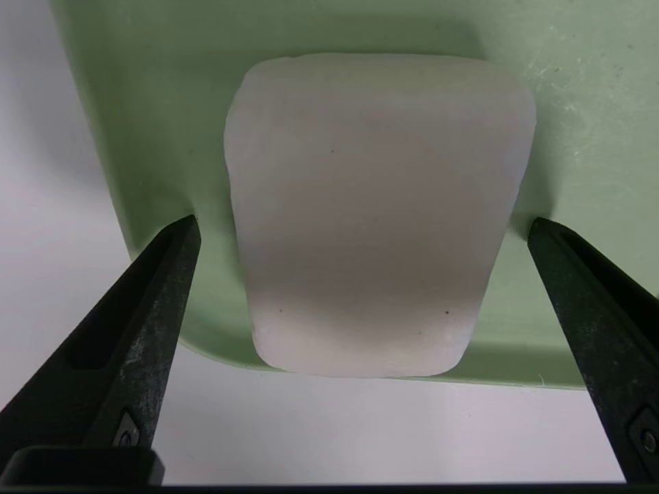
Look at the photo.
1. How do the white bar seen at column 371, row 212 and point column 375, row 464 compare, which is closer to the camera?
the white bar seen at column 371, row 212
2. Tell me the distance from the viewpoint to point column 122, row 113. Answer in cm. Roughly is fine. Say it as you would aloud.
eleven centimetres
3. The white bar seen at column 371, row 212 is how far from point column 500, row 209? Answer in cm. Roughly is fine. Say it as you would aloud.
three centimetres
